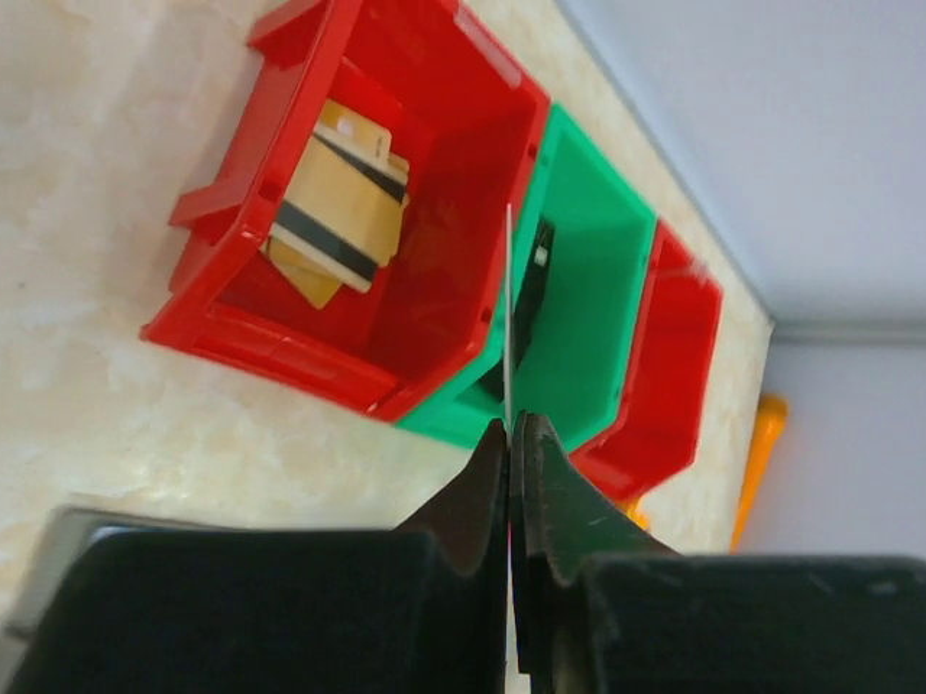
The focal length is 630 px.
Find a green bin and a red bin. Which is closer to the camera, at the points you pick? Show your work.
Green bin: at (572, 369), depth: about 40.0 cm
Red bin: at (401, 57), depth: about 30.2 cm
Compare the depths: 30.2 < 40.0
Answer: red bin
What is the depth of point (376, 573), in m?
0.033
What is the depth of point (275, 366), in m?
0.259
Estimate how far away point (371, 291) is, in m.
0.332
